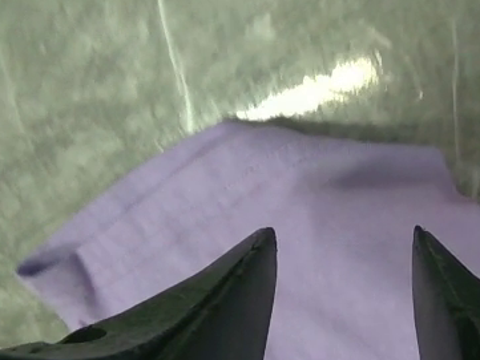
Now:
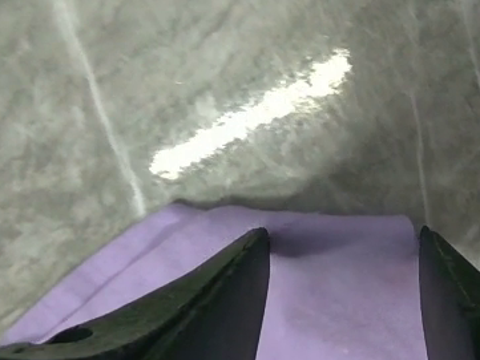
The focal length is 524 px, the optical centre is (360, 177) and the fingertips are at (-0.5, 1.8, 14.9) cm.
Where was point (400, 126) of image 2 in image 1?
[440, 53]
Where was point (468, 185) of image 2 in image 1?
out of view
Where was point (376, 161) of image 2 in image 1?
[415, 85]
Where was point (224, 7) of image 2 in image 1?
out of view
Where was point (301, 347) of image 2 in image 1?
[325, 265]
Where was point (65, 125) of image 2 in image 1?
[129, 38]
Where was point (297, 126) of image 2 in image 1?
[344, 50]
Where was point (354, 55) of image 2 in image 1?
out of view
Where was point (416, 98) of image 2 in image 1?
[457, 27]
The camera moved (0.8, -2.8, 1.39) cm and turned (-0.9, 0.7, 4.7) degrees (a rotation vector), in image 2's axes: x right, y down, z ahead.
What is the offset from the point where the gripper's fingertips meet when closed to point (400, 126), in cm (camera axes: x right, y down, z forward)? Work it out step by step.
Match in image 1: (440, 53)
Lens distortion: small
With the camera's turn undone = (440, 53) rotated by (0.9, -0.7, -4.7) degrees = (423, 39)
Disparity in y = 39 − 126 = -87 px
Pixels from centre = 39 − 177 = -138 px
Depth = (focal length × move down − pixels from centre × move ahead) ÷ disparity = (524 × (-2.8) − (-138) × 1.39) ÷ (-87) = (-1467.2 − (-191.82)) ÷ (-87) = -1275.38 ÷ (-87) = 14.7 cm
Right of the camera = (x − centre x) × depth ÷ focal length = (400 − 360) × 14.7 ÷ 524 = 1.1 cm
Down from the camera = (y − centre y) × depth ÷ focal length = (126 − 177) × 14.7 ÷ 524 = -1.4 cm
Offset = (right, down, depth) − fingertips = (1.1, -1.4, 14.7) − (-0.5, 1.8, 14.9) = (1.6, -3.2, -0.2) cm
If I closed now, would that point be between the fingertips? no
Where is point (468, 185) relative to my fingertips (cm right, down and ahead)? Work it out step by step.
Match in image 1: out of view, so can't triangulate
Estimated depth ≈ 14.6 cm
Right of the camera = (x − centre x) × depth ÷ focal length = (468 − 360) × 14.6 ÷ 524 = 3.0 cm
Down from the camera = (y − centre y) × depth ÷ focal length = (185 − 177) × 14.6 ÷ 524 = 0.2 cm
Offset = (right, down, depth) − fingertips = (3.0, 0.2, 14.6) − (-0.5, 1.8, 14.9) = (3.5, -1.6, -0.3) cm
If I closed now, would that point be between the fingertips? maybe
